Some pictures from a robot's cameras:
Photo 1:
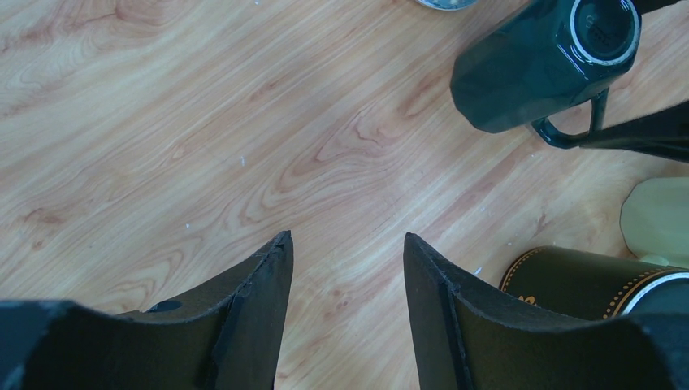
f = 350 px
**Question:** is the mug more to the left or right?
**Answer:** right

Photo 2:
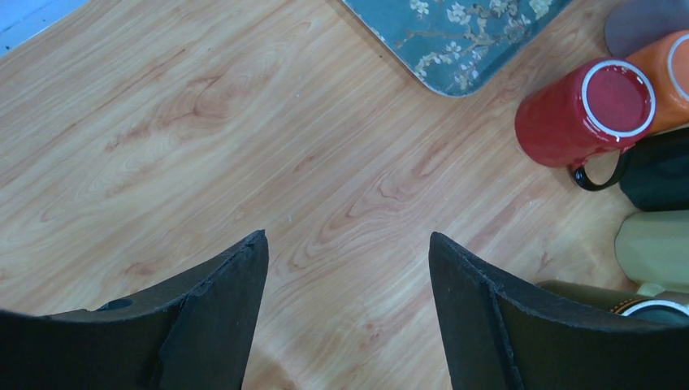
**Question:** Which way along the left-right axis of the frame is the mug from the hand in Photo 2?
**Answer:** right

